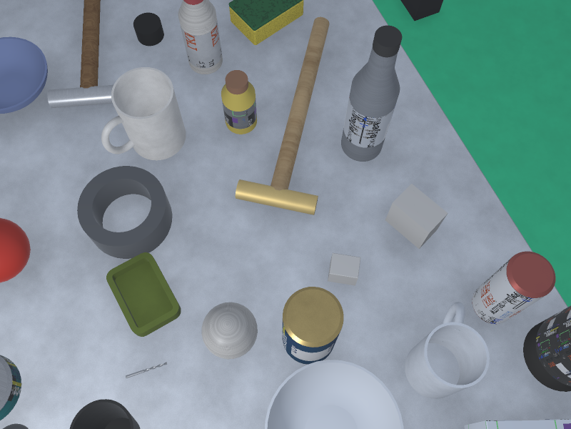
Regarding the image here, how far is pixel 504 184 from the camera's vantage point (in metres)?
1.776

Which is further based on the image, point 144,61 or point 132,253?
point 144,61

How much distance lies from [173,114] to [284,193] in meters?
0.180

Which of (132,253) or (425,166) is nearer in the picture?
(132,253)

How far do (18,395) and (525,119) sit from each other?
65.87 inches

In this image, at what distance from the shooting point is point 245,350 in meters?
0.693

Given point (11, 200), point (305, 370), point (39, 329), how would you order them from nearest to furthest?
point (305, 370) → point (39, 329) → point (11, 200)

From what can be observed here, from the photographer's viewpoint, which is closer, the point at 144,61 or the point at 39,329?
the point at 39,329

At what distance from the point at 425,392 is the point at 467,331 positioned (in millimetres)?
100

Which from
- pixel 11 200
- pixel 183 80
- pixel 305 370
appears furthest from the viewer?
pixel 183 80

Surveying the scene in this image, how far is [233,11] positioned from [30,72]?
322 mm

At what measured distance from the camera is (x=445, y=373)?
28.37 inches

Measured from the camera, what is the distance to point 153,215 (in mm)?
753

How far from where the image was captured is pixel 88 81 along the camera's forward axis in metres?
0.860

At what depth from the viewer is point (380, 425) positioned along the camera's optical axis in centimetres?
68.5

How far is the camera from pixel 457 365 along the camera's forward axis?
724 mm

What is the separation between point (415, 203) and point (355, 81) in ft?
0.566

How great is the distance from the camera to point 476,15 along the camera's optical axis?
203.2cm

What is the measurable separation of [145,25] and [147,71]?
0.540ft

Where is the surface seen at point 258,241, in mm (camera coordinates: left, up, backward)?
(37, -36, -791)

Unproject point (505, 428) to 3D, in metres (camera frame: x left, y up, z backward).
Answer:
(-0.233, -0.227, -0.622)

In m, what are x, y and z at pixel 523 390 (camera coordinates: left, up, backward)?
(-0.291, -0.214, -0.717)

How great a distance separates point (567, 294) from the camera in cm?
164.2
